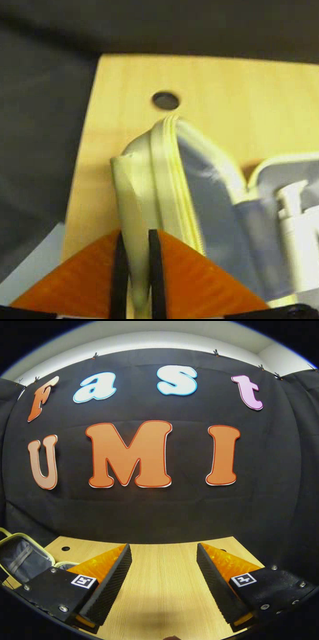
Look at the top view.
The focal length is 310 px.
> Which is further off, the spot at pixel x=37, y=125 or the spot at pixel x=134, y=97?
the spot at pixel x=37, y=125
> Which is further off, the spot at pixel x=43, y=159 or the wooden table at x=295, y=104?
the spot at pixel x=43, y=159
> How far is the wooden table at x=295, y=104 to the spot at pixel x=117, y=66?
0.413 m
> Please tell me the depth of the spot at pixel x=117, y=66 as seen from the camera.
0.649 m
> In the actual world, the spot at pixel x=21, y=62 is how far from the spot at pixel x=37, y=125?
0.187 m
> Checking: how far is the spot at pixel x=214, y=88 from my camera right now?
0.634 m
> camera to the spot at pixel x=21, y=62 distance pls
0.597 m
